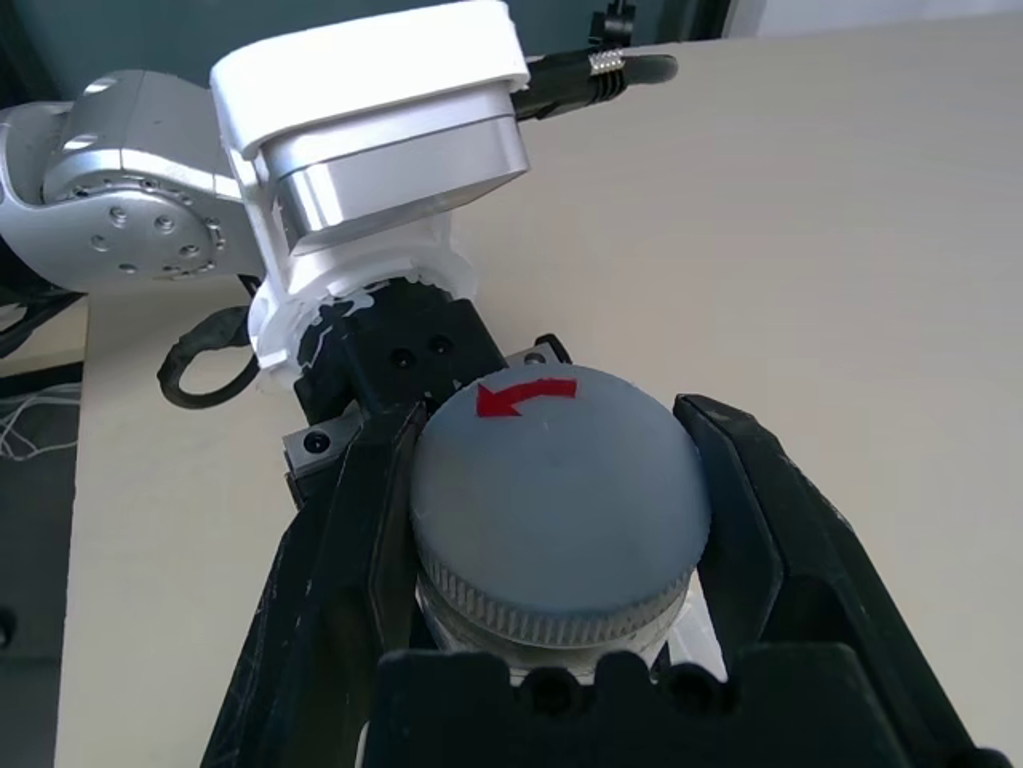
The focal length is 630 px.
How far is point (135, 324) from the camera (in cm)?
40.5
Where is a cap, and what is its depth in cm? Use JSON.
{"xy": [560, 482], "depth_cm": 9.9}
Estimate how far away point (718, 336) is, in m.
0.418
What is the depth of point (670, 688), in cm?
6.2
